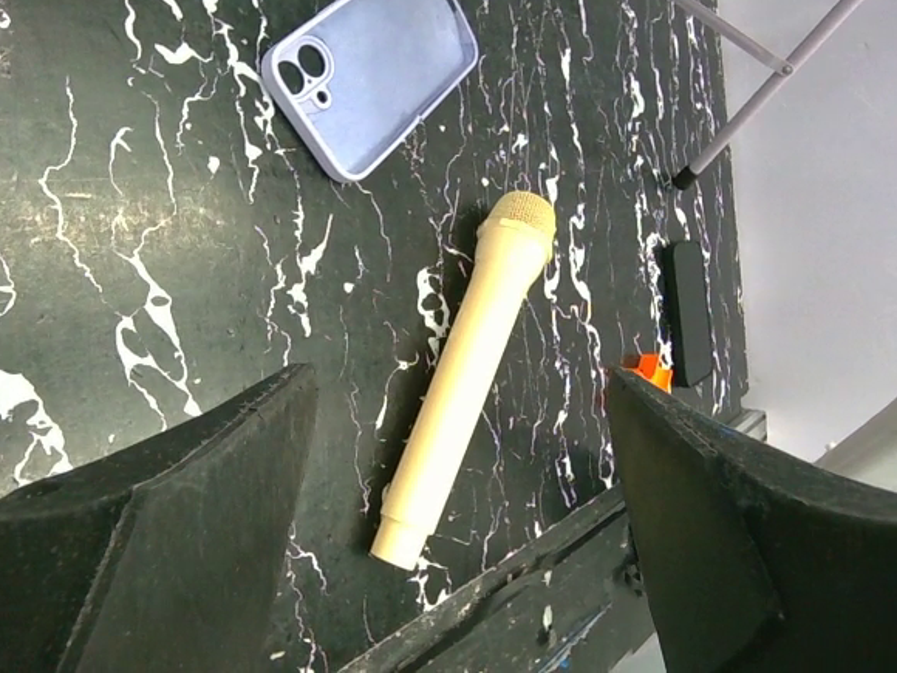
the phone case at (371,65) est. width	3.0 inches
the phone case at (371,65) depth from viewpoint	13.3 inches
